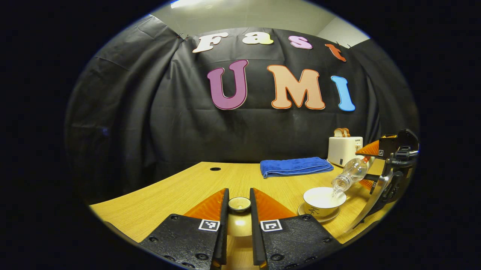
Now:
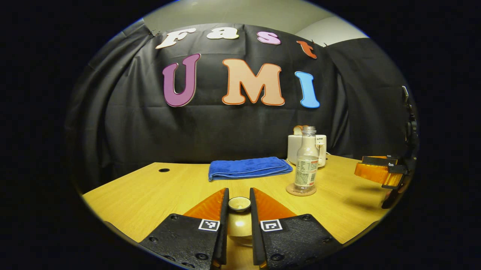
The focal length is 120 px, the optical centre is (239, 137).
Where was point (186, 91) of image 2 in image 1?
[237, 95]
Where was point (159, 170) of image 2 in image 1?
[210, 169]
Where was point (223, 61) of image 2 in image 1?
[267, 67]
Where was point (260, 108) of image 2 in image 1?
[304, 112]
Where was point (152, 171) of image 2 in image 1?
[203, 170]
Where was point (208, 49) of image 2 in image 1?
[248, 54]
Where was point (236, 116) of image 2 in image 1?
[283, 119]
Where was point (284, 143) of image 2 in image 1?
[325, 144]
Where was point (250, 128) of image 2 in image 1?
[296, 130]
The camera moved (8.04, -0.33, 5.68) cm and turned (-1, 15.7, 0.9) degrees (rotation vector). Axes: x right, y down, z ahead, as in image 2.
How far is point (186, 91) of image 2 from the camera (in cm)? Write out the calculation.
Same point in image 1: (237, 95)
Lens distortion: too large to triangulate
Estimated depth ~ 50.2 cm
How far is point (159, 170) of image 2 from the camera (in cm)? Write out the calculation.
Same point in image 1: (210, 169)
Lens distortion: too large to triangulate
Estimated depth ~ 44.3 cm
